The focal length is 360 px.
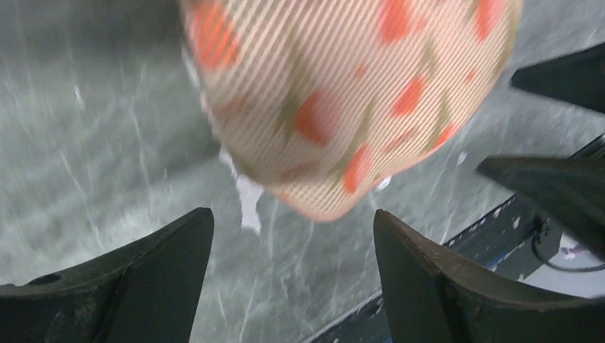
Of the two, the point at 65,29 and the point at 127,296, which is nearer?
the point at 127,296

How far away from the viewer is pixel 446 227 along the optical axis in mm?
300

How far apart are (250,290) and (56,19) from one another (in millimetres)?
171

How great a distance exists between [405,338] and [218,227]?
4.93 inches

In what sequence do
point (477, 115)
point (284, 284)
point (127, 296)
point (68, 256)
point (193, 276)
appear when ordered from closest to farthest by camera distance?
1. point (127, 296)
2. point (193, 276)
3. point (68, 256)
4. point (284, 284)
5. point (477, 115)

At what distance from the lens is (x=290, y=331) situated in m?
0.25

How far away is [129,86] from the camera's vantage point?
0.16 m

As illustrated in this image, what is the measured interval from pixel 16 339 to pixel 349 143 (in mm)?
133

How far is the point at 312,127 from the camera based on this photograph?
14.8 centimetres

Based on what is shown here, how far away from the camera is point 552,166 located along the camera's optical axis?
0.542 feet

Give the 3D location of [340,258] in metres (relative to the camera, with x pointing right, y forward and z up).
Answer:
(0.027, 0.252, -0.062)

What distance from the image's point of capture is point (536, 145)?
0.33 meters

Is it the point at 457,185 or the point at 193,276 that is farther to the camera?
the point at 457,185

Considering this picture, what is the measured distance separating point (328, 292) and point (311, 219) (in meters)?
0.07

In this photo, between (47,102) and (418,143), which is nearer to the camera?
(47,102)

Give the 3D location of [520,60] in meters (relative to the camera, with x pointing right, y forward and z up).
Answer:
(0.173, 0.278, 0.088)

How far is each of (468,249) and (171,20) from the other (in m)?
0.30

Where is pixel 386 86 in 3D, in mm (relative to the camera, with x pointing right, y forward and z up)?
(38, 158, 38)

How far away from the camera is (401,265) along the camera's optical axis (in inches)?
4.16

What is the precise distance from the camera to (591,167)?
0.15 m

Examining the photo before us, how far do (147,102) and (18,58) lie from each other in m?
0.05

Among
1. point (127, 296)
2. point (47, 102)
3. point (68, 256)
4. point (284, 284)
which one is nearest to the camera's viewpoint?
point (127, 296)

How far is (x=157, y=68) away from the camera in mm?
161
